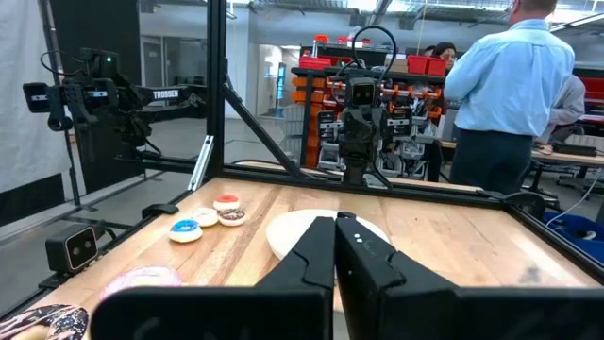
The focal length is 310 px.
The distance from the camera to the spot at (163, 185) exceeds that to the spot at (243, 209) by 2.19 meters.
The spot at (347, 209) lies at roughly 0.64 meters from the camera.
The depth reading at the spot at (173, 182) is 2.89 meters.
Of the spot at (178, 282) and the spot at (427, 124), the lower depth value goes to the spot at (178, 282).
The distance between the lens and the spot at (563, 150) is 2.13 meters.
